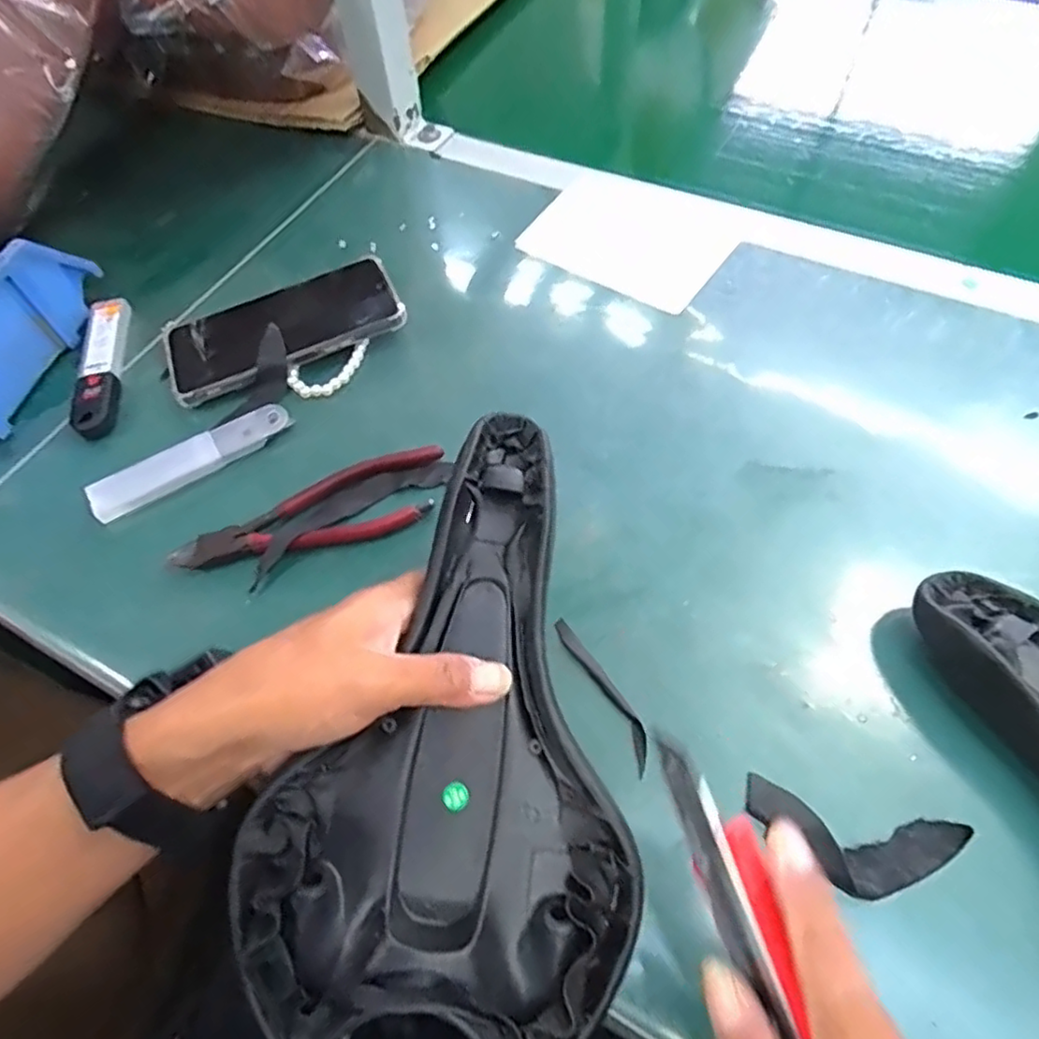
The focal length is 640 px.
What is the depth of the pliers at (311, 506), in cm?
39.0
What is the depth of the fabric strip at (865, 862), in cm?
28.9
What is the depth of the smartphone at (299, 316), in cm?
47.0
